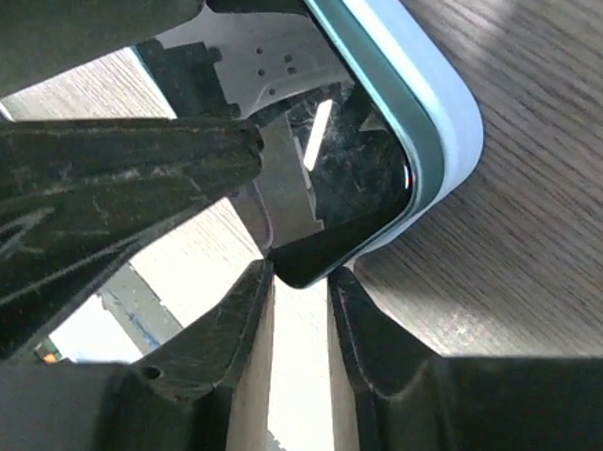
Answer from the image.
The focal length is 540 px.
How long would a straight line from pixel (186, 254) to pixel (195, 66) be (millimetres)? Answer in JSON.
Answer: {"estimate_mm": 119}
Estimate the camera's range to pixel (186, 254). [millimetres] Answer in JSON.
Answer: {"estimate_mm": 236}
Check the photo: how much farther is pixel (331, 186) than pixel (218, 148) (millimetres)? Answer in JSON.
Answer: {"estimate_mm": 29}
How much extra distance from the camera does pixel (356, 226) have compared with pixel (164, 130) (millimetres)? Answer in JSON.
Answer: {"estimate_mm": 32}
